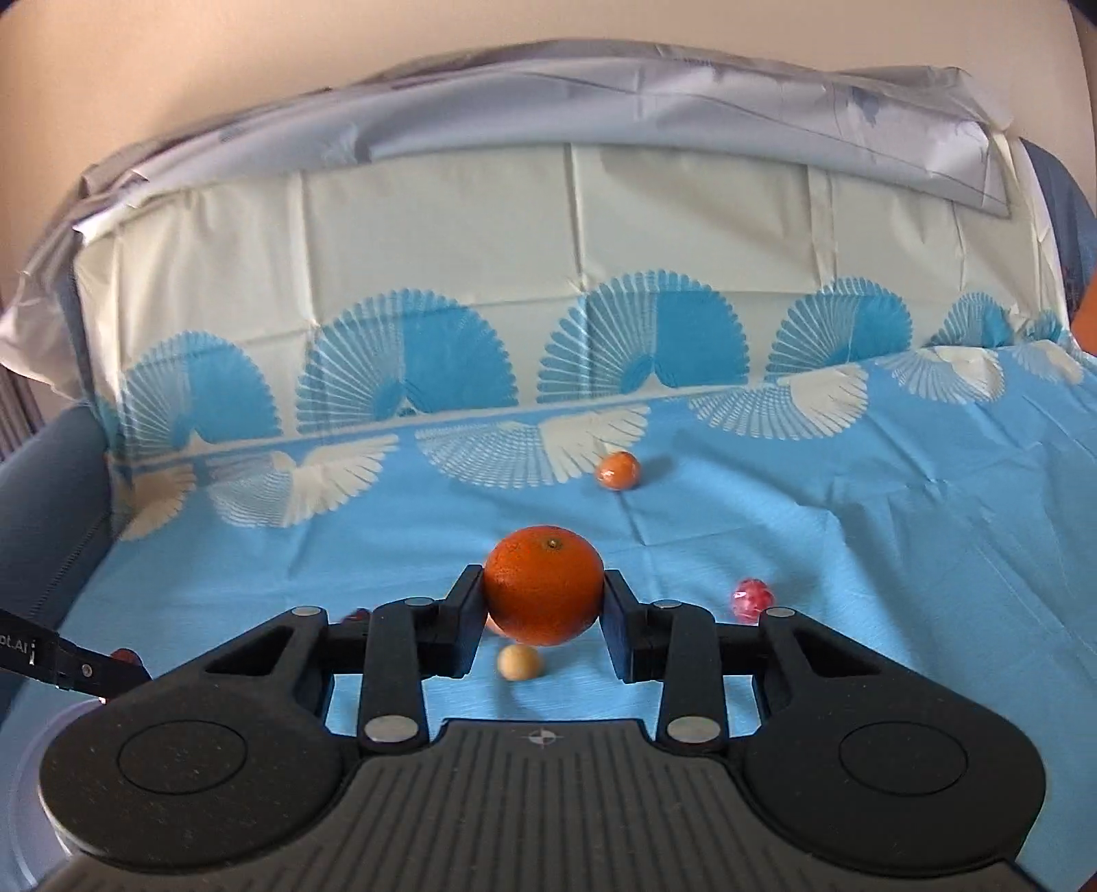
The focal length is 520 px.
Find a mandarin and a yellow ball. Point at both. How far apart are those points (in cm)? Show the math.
Mandarin: at (542, 577), depth ≈ 12.5 cm
Yellow ball: at (520, 661), depth ≈ 31.5 cm
Gap in the image plane ≈ 10.2 cm
Depth gap = 31.5 − 12.5 = 19.0 cm
Total distance = √(gap in the image plane² + depth gap²) = √(10.2² + 19.0²) = 21.6 cm
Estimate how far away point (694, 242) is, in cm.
56.2
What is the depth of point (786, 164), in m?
0.535
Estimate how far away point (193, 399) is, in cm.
55.8
